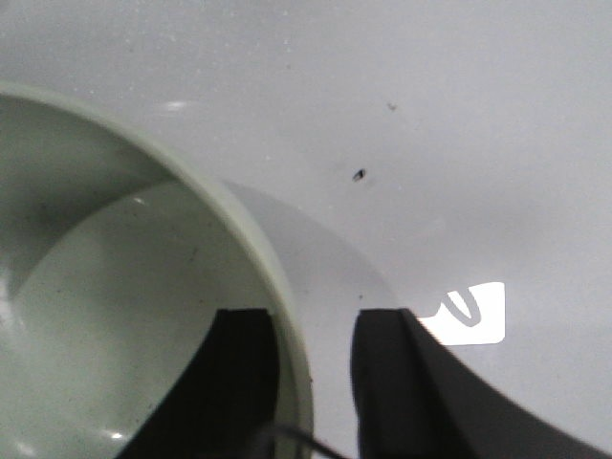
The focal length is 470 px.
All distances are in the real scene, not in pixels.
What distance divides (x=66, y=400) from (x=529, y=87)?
176mm

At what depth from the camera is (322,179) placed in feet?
0.487

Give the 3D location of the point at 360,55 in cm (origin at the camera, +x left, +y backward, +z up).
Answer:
(-1.7, -14.1, 4.8)

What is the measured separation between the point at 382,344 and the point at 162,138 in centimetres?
9.7

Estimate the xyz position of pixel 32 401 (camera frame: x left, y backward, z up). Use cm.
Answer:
(8.9, -15.6, -6.0)

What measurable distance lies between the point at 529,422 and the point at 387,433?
0.82 inches

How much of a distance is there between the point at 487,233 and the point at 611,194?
37mm

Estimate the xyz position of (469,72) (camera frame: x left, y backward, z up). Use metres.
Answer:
(-0.049, -0.139, 0.043)

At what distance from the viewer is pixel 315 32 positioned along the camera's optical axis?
14.1cm

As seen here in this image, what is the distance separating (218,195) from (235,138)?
1.9 centimetres

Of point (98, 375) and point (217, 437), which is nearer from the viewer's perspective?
point (217, 437)

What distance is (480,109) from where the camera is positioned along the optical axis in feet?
0.460

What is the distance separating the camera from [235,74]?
0.477 feet

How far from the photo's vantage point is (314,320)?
0.516ft

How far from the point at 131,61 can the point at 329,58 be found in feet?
0.203

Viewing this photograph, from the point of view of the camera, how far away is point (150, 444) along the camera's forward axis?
70 millimetres

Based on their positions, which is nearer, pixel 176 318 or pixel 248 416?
pixel 248 416

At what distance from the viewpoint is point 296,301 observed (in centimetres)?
15.6

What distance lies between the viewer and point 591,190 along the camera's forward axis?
141mm

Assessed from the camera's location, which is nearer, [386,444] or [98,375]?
[386,444]

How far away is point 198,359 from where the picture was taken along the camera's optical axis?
9.0cm
